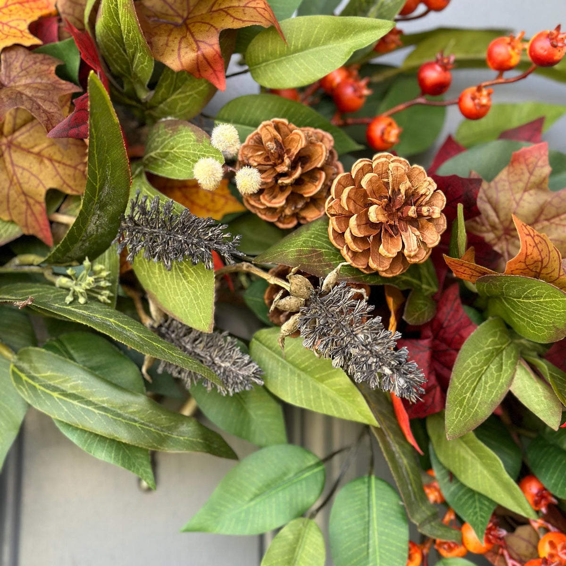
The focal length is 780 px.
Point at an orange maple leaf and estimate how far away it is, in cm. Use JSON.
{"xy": [198, 196], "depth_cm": 36.3}
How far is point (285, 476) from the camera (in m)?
0.371
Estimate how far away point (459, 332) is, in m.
0.339
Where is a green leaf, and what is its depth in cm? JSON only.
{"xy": [107, 407], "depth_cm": 33.0}
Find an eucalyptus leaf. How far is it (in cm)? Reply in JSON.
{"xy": [262, 493], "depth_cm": 36.7}
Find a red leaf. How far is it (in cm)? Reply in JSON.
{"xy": [404, 422], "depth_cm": 32.7}
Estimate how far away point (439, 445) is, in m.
0.361
